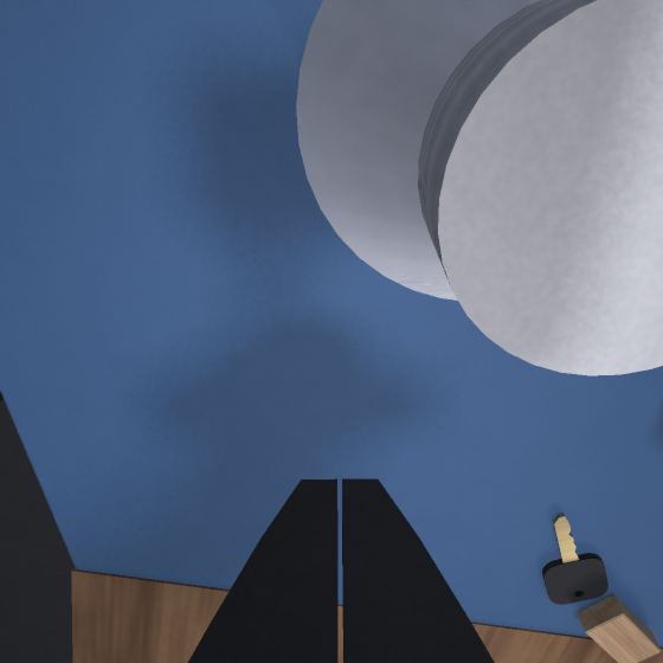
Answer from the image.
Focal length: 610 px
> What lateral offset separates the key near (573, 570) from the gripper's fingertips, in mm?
It's 100 mm to the right.
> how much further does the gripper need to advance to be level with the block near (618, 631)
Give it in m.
Roughly 0.102 m.
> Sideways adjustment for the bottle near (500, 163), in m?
Around 0.011 m to the right.
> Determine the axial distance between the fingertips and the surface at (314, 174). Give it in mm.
Something like 14 mm.
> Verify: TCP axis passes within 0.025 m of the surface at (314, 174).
No
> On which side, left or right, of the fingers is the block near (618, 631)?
The block near (618, 631)? right.
